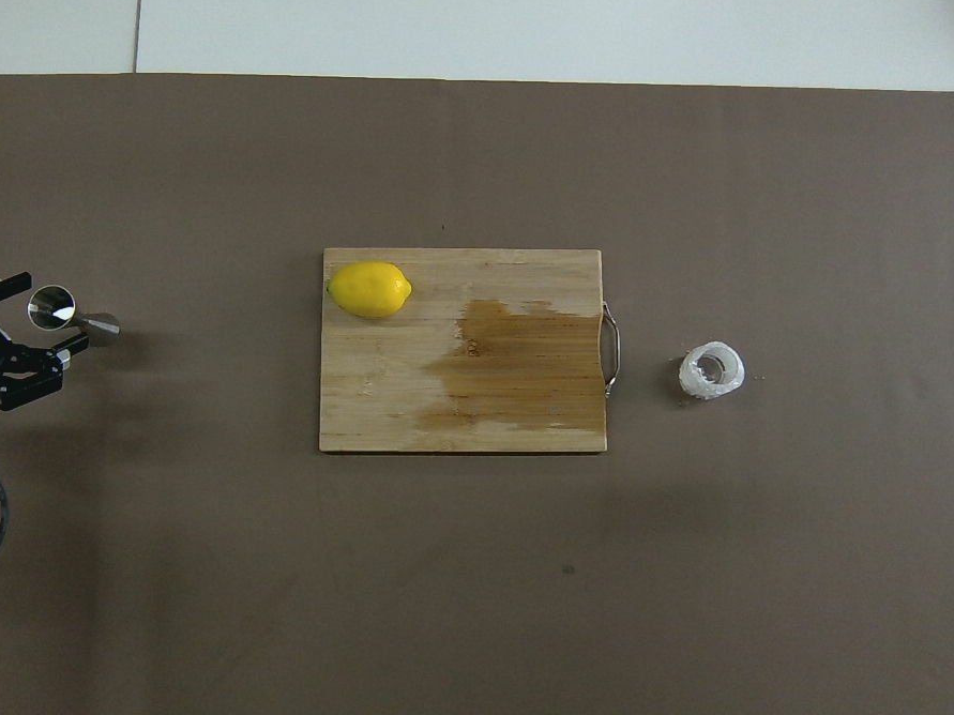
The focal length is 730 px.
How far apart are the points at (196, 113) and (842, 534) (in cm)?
93.6
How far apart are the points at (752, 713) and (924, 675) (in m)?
0.21
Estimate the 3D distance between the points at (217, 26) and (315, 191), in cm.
25.4
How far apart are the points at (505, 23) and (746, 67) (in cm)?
31.5
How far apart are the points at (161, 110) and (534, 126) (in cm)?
47.2
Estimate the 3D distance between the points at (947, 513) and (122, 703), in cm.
97.1
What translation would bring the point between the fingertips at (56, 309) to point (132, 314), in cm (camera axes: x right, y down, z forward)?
3.3, -0.3, 11.3
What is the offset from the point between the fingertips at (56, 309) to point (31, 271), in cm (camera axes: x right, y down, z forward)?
-9.1, -5.5, 11.7
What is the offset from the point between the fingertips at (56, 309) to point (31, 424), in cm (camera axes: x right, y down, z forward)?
-7.5, 12.8, 8.8
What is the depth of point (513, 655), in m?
0.84
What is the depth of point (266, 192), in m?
0.91
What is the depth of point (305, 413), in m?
0.87
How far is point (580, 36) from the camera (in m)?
0.94
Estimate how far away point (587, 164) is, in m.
0.92
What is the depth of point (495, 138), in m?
0.93
